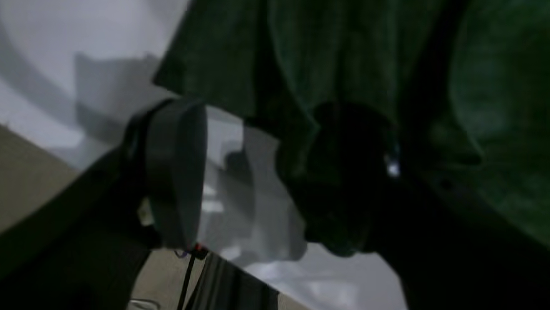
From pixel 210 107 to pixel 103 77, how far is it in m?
0.056

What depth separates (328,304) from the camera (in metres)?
0.191

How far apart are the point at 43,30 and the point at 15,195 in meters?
1.069

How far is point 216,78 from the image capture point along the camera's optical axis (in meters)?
0.130

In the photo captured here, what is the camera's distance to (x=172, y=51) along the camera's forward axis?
138 mm

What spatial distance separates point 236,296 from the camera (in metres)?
0.272

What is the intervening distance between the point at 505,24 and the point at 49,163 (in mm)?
1088

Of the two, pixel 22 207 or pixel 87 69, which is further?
pixel 22 207

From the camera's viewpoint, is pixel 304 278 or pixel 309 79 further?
pixel 304 278

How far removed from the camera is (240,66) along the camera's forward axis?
128mm

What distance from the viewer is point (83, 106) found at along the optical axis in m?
0.155

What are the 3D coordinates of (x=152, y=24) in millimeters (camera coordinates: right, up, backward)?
(-52, 55, -145)

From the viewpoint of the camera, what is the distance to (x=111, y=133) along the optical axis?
6.28 inches

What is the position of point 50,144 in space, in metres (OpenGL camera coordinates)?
(-0.107, 0.005, -0.161)

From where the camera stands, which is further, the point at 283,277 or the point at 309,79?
the point at 283,277

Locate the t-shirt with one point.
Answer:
(522,74)

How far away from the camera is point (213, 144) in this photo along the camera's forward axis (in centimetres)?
15.9

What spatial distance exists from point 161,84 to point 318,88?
0.225ft
